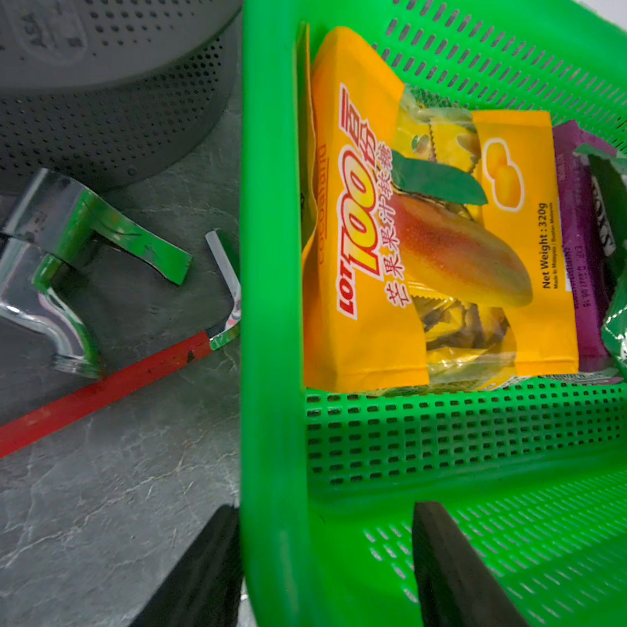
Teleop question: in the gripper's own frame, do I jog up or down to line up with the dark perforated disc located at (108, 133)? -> up
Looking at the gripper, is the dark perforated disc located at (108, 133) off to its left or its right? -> left
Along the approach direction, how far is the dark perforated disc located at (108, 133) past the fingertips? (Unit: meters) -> 0.134
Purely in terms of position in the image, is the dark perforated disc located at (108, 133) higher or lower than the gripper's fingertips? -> higher
